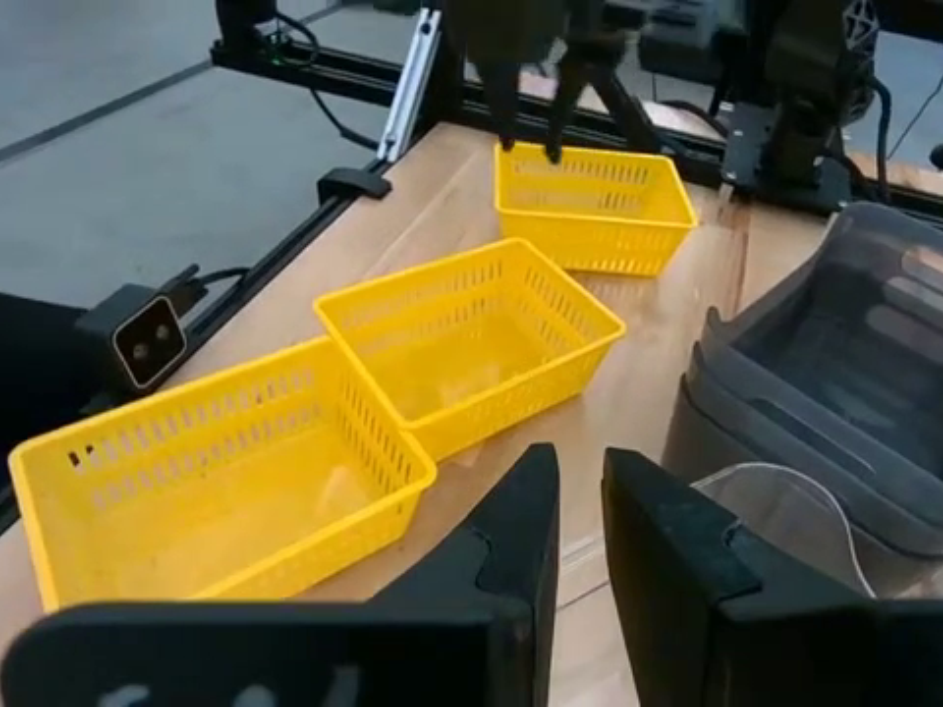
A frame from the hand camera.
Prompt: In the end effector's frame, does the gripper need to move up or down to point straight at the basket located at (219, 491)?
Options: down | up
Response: down

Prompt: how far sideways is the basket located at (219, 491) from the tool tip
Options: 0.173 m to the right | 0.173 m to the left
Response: 0.173 m to the left

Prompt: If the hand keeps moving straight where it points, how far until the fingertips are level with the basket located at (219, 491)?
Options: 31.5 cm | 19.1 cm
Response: 19.1 cm

